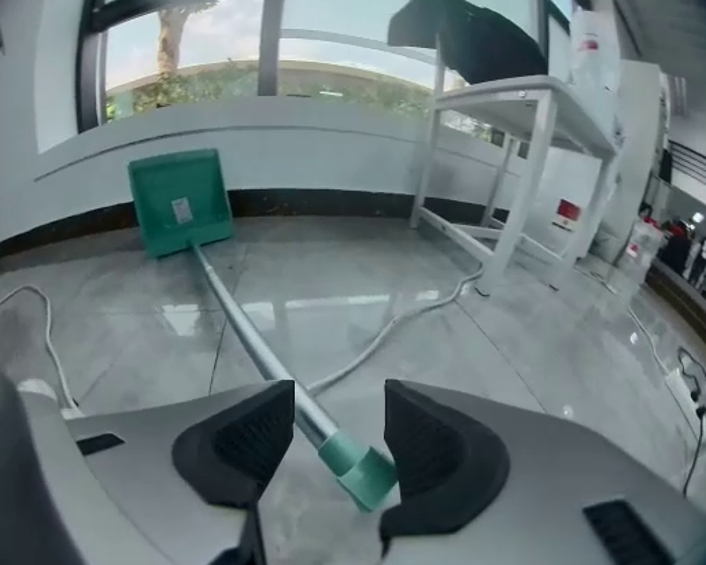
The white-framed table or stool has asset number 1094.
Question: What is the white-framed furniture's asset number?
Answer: Its asset number is 1094.

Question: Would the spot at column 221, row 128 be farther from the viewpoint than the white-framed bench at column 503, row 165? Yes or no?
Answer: No.

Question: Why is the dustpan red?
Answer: The dustpan is green, not red.

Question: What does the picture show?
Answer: A gripper's two jaws are over a shiny grey tiled floor where a long-handled green dustpan lies, with a white-framed table or stool and windows behind.

